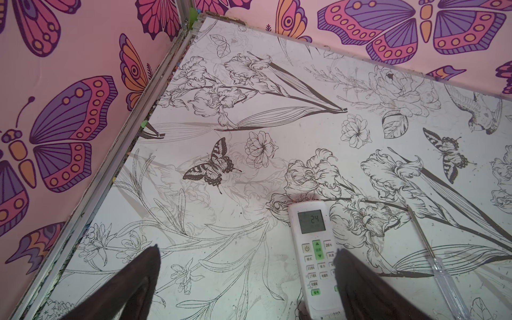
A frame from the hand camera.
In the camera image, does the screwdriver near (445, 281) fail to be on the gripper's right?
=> no
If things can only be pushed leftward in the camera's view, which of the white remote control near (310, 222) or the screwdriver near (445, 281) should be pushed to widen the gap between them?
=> the white remote control
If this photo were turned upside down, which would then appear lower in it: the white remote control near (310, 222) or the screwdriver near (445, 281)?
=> the white remote control
